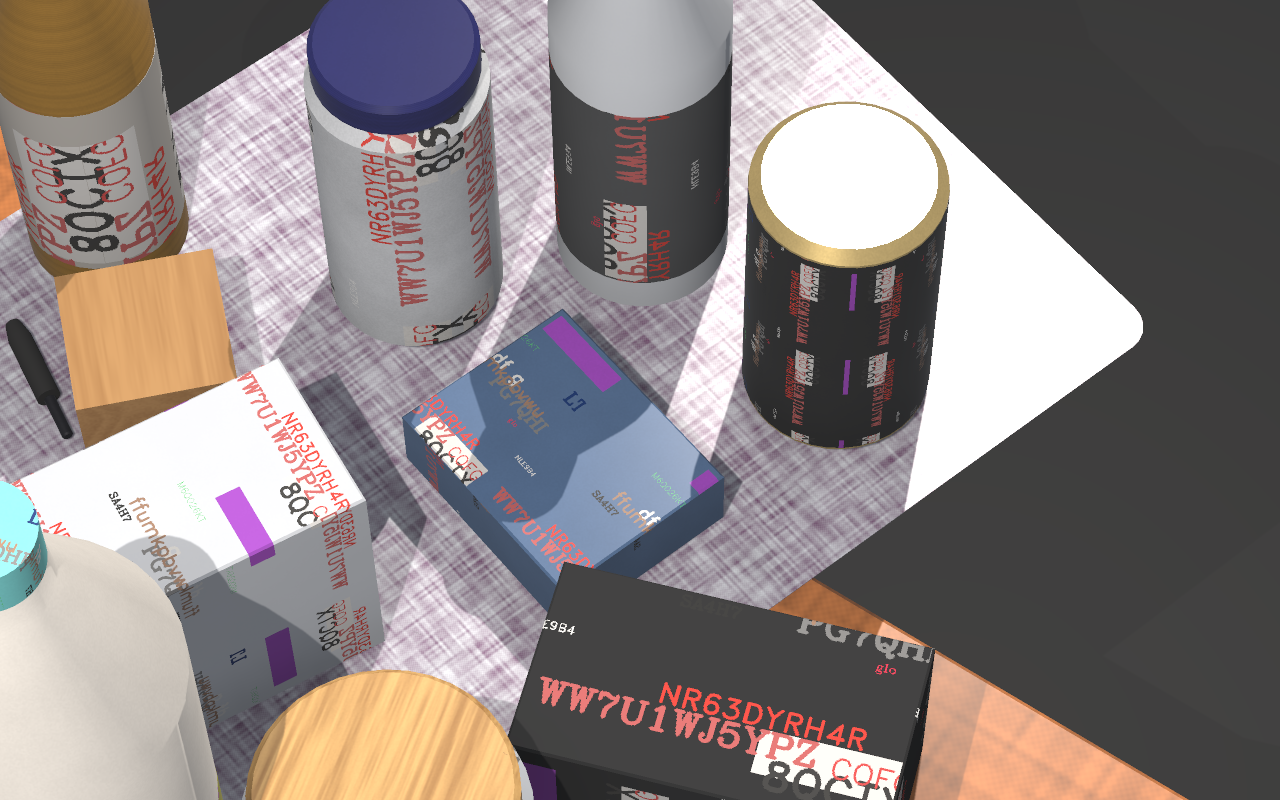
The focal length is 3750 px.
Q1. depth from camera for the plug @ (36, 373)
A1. I'd estimate 1.32 m.

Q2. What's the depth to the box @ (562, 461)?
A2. 1.27 m or so.

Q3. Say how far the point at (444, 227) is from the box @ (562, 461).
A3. Approximately 0.09 m.

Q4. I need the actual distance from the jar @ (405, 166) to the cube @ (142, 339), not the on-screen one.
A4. Somewhere around 0.11 m.

